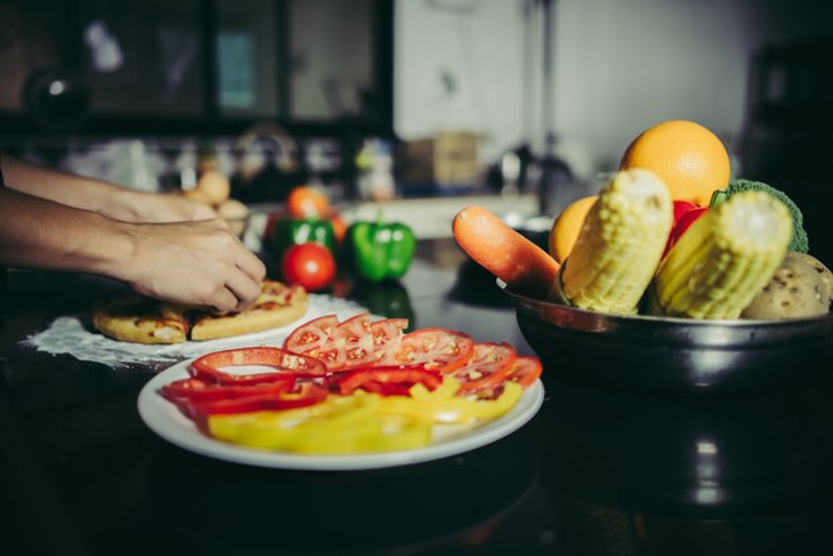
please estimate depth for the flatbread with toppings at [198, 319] 915 millimeters
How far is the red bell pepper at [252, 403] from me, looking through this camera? 603 millimeters
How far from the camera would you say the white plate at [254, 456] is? 550 millimeters
